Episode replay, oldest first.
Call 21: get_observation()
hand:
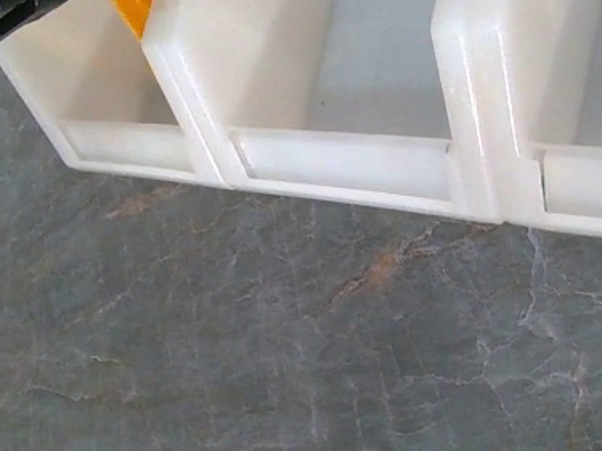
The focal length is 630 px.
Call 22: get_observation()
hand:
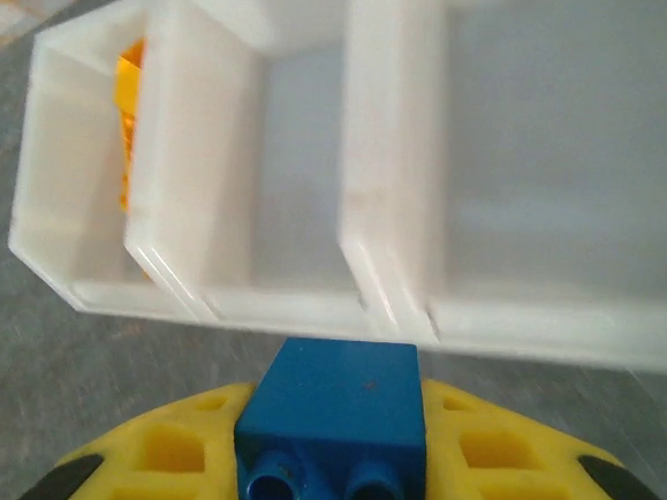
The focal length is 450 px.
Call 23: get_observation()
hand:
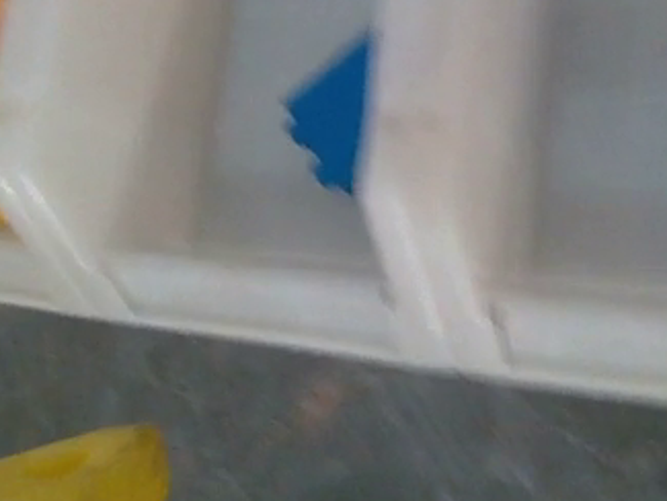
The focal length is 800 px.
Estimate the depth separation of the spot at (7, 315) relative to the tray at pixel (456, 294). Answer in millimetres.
146 millimetres

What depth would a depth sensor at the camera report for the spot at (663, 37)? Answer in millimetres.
222 millimetres

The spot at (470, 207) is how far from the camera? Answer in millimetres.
181 millimetres

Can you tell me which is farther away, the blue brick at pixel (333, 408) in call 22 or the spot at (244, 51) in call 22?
The spot at (244, 51) in call 22

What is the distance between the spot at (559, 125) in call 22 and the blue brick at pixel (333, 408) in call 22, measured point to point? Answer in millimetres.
182 millimetres

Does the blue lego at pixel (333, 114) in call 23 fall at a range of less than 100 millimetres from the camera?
No

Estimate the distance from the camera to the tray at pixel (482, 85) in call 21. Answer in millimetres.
164 millimetres

